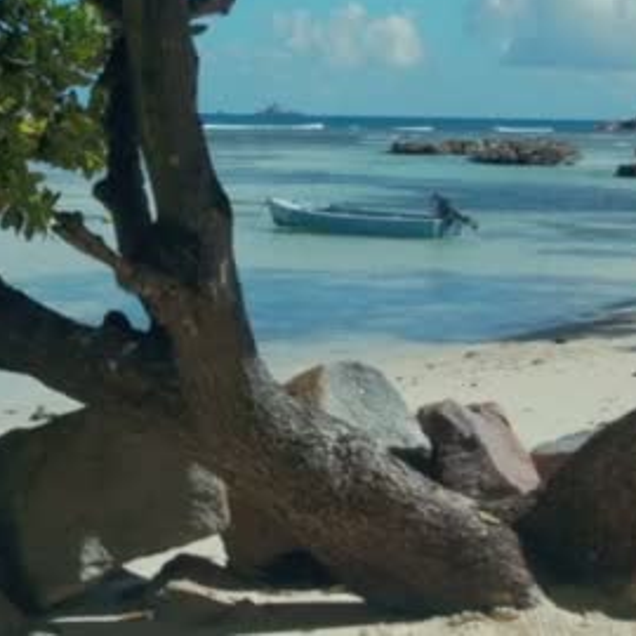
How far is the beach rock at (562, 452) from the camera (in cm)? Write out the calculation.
Edge pixels: (539, 476), (595, 427)
Real size: about 28.0 cm
Size in the image = sqrt((595 - 539)^2 + (476 - 427)^2) = 74 px
Focal length: about 1720 px
Depth = focal length * real size / size in the image = 1720 * 28.0 / 74 = 650.8 cm
